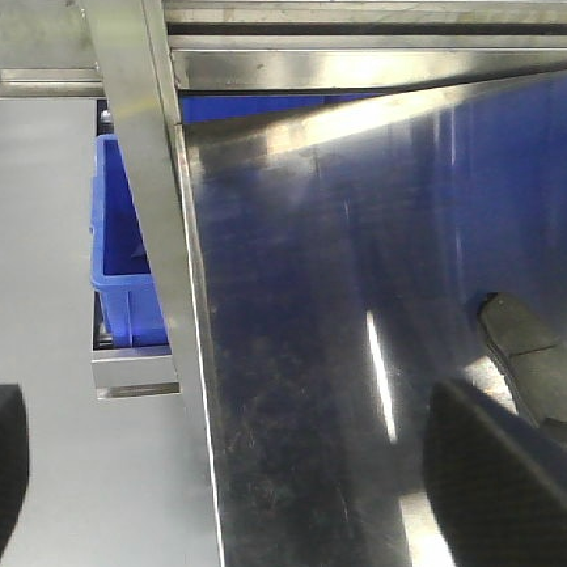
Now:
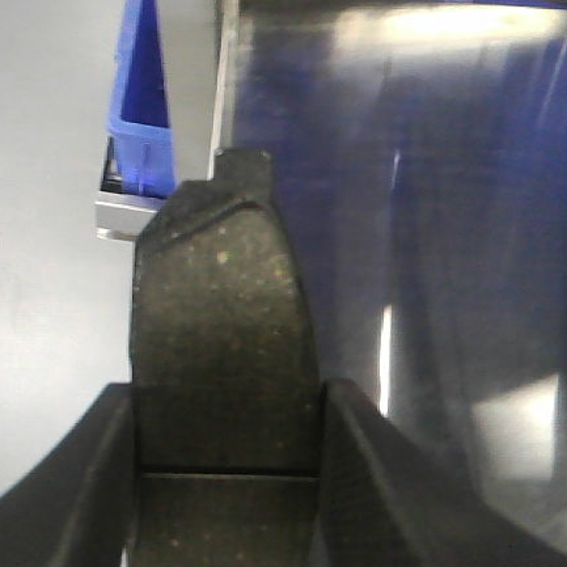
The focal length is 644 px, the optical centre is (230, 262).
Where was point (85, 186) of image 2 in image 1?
[77, 369]
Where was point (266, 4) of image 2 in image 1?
[205, 132]
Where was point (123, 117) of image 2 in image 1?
[105, 272]
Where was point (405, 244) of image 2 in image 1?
[359, 266]
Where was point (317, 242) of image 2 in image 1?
[287, 279]
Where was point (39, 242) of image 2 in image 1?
[41, 432]
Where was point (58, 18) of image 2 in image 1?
[31, 231]
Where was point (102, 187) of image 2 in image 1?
[95, 348]
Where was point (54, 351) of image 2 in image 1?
[70, 539]
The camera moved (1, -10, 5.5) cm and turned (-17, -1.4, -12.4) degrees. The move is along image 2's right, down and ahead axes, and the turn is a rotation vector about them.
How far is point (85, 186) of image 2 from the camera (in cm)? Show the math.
In image 1: (77, 369)
Lens distortion: small
Corrected for the turn = (77, 369) rotated by (17, 1.4, 12.4) degrees = (95, 144)
Disparity in y = 144 - 186 = -42 px
Pixels from centre = 144 - 262 = -118 px
Depth = (focal length * move down - pixels from centre * move ahead) / disparity = (644 * (-10) - (-118) * 5.5) / (-42) = (-6440 - (-649)) / (-42) = -5791 / (-42) = 137.9 cm
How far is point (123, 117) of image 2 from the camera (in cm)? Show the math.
In image 1: (105, 272)
Lens distortion: small
Corrected for the turn = (105, 272) rotated by (17, 1.4, 12.4) degrees = (138, 51)
Disparity in y = 51 - 117 = -66 px
Pixels from centre = 51 - 262 = -211 px
Depth = (focal length * move down - pixels from centre * move ahead) / disparity = (644 * (-10) - (-211) * 5.5) / (-66) = (-6440 - (-1160.5)) / (-66) = -5279.5 / (-66) = 80.0 cm
